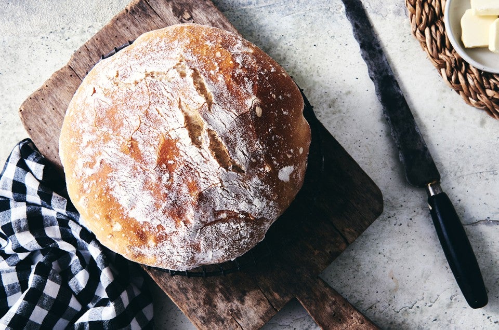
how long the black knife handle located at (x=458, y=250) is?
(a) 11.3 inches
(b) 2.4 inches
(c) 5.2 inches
c
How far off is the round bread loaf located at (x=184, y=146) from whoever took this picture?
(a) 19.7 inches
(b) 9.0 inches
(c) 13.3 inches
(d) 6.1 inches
a
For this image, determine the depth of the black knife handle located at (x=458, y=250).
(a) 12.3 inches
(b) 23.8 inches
b
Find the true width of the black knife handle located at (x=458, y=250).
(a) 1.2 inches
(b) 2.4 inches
a
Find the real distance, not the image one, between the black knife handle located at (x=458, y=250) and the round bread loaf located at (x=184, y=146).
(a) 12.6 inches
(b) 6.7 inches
a
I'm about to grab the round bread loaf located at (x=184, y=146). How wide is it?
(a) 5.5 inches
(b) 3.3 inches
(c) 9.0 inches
c
